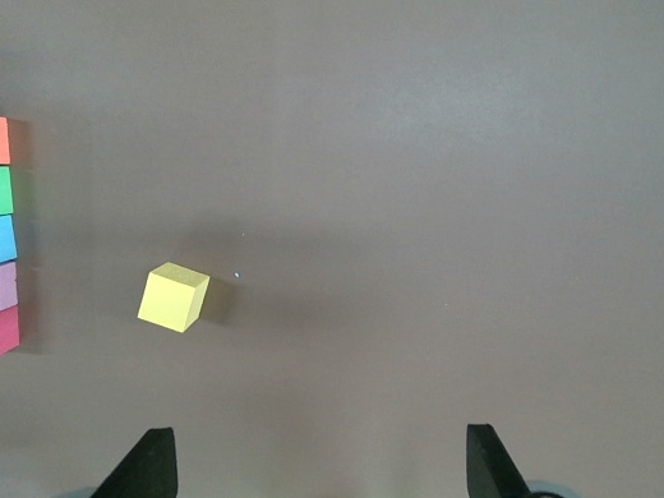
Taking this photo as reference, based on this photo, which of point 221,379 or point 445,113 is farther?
point 221,379

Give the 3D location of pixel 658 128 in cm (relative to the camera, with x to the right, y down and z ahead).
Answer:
(40.0, -14.8, 58.5)

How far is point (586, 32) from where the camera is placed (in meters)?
0.572

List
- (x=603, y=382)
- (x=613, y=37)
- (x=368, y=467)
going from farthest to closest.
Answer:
(x=368, y=467)
(x=603, y=382)
(x=613, y=37)

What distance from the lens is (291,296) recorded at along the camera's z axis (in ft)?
2.180

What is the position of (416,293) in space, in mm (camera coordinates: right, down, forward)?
(113, 58, 649)

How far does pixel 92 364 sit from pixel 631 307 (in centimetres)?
74.1

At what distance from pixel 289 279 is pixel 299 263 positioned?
0.083 feet

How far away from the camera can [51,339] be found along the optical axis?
27.77 inches

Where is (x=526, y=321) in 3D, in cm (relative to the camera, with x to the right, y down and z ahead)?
(25.9, 9.6, 64.4)

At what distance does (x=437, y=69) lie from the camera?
1.951 ft

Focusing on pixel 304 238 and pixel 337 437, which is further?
pixel 337 437

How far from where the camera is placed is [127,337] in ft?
2.282

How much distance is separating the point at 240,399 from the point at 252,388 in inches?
0.92

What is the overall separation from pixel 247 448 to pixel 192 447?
81mm

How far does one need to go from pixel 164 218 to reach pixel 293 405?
0.310m

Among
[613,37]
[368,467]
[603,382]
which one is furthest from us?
[368,467]

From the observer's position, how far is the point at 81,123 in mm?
643

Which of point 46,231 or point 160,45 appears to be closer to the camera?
point 160,45

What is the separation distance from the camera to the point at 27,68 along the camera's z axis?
2.085ft

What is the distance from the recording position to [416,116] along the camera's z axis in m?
0.607

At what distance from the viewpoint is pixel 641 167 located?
59.5 centimetres

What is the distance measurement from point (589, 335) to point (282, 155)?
0.468 m
